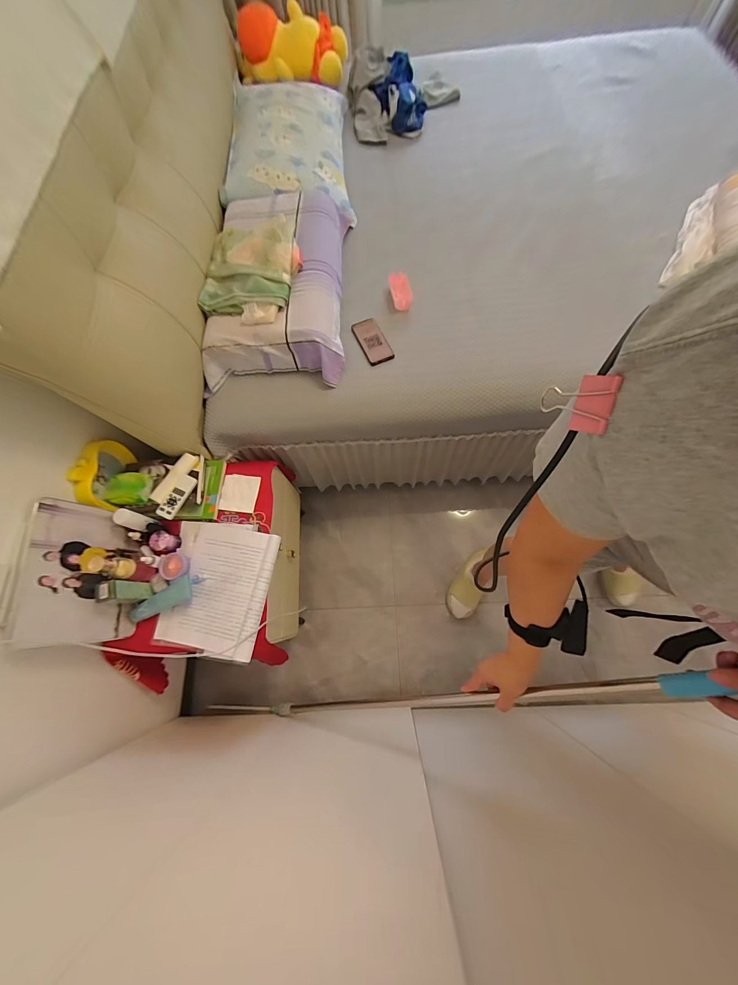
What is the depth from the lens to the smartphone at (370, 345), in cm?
101.4
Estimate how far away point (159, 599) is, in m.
0.79
